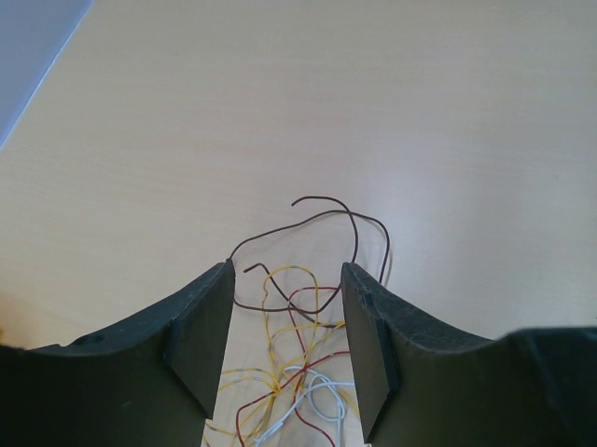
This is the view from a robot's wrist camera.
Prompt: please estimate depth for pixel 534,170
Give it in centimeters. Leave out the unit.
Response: 27

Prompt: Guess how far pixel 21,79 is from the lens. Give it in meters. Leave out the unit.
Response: 0.48

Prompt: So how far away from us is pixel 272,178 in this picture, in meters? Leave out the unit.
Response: 0.33

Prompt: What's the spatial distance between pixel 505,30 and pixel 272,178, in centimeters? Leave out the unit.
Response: 25

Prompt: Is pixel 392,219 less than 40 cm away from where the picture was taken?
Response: yes

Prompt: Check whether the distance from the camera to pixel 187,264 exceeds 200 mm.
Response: yes

